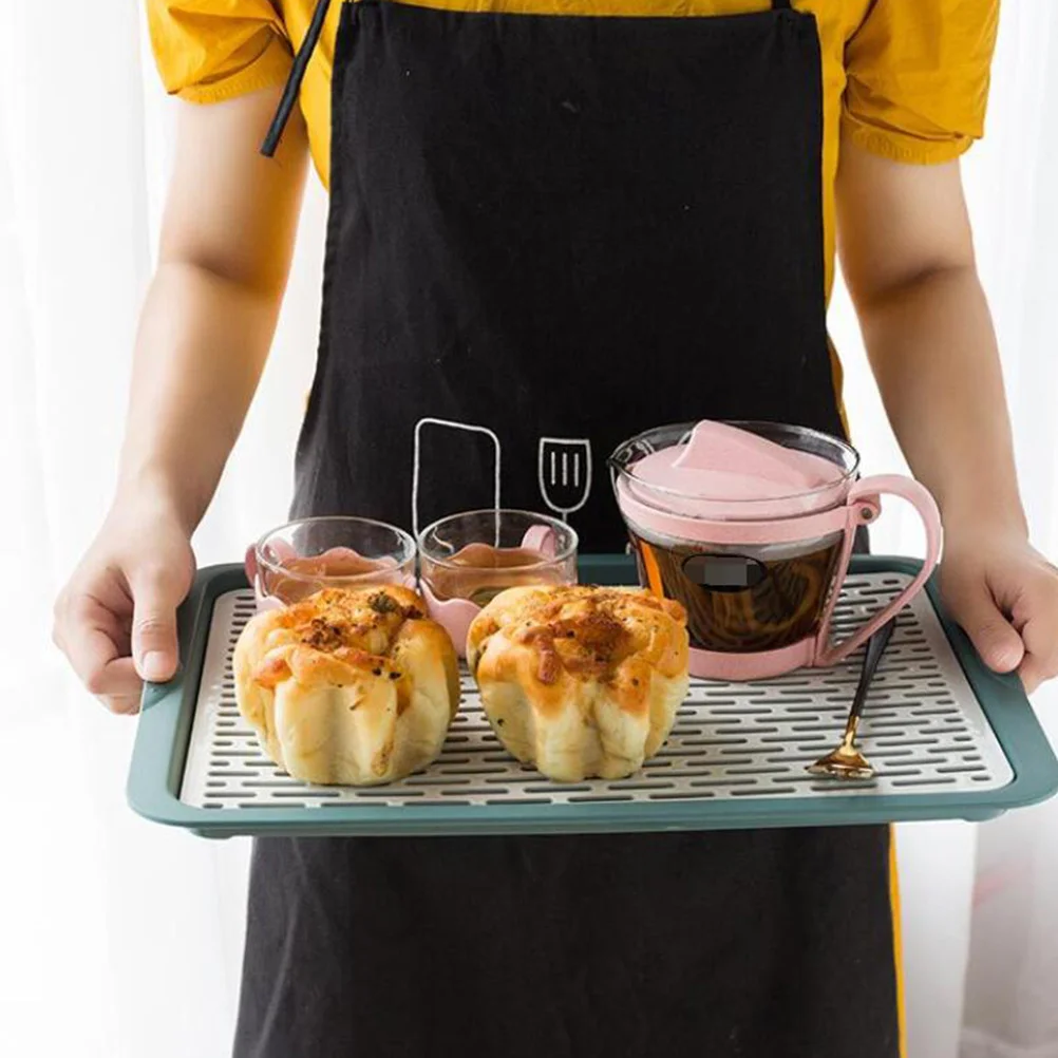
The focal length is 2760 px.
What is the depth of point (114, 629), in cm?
129.3
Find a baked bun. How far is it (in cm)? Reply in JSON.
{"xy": [581, 675], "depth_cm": 117.9}
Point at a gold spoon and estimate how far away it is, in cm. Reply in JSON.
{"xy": [848, 747], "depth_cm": 116.9}
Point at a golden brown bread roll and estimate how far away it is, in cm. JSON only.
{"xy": [347, 684], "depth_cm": 117.0}
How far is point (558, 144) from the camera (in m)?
1.346
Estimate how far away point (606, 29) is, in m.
1.334
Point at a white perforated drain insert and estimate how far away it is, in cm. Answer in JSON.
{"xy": [700, 738], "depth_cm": 119.1}
